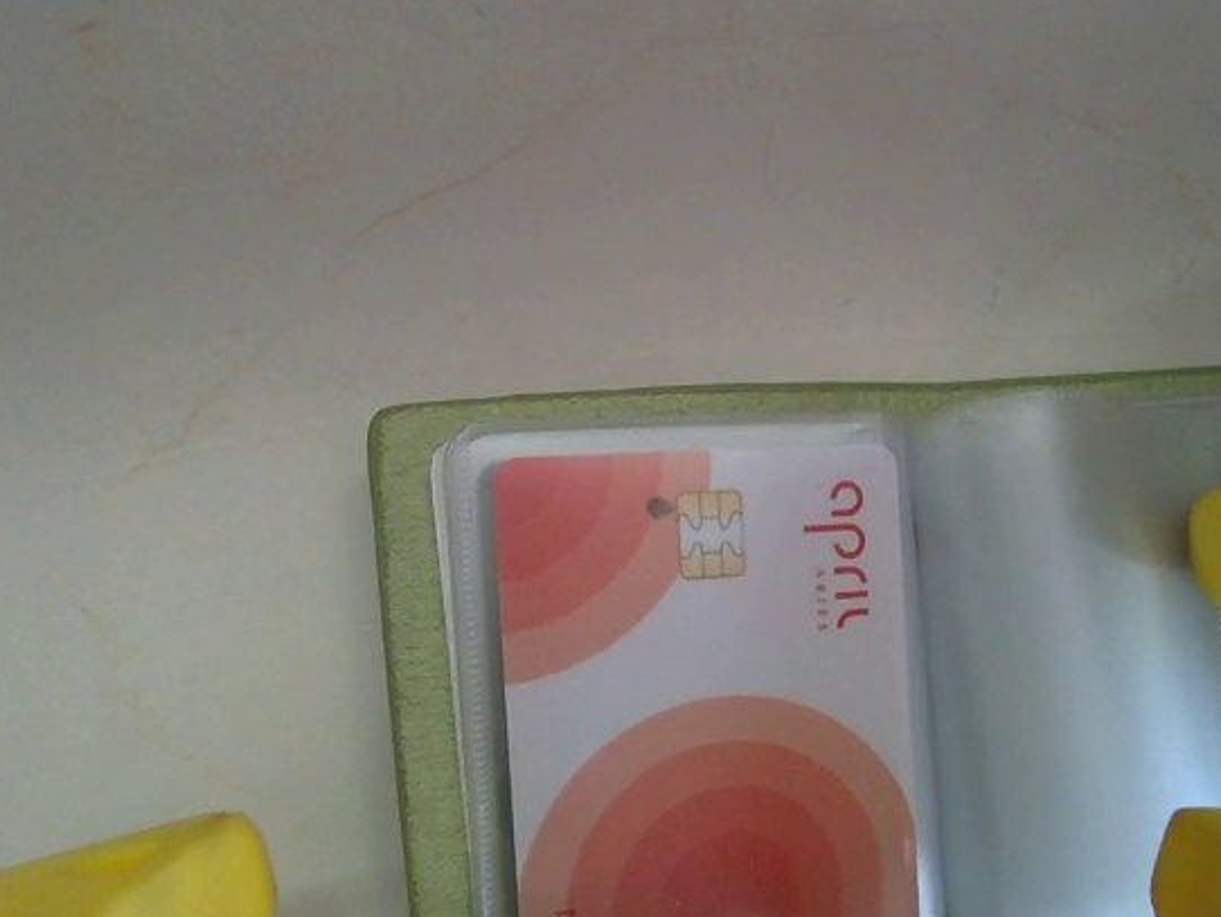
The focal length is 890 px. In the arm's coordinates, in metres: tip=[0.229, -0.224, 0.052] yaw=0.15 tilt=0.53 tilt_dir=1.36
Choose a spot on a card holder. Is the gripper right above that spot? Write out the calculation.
Card holder: at (807, 677)
Spot straight below the gripper: (674, 802)
Gap right in the image ≈ 0.019 m
Gap up in the image ≈ 0.015 m
Image right, in the arm's axes = (cos(yaw), sin(yaw)) = (cos(0.15), sin(0.15)) = (0.989, 0.149)
Image up, in the arm's axes = (-sin(yaw), cos(yaw)) = (-0.149, 0.989)
Move = gap right × image right + gap up × image up = 0.019 × (0.989, 0.149) + 0.015 × (-0.149, 0.989) = (0.017, 0.018) m
New position = tip + move = (0.229, -0.224) + (0.017, 0.018) = (0.246, -0.206) m
Distance to move = √(0.017² + 0.018²) = 0.025 m
Lined up (within 0.02 m)? 0.025 ≥ 0.02, so no
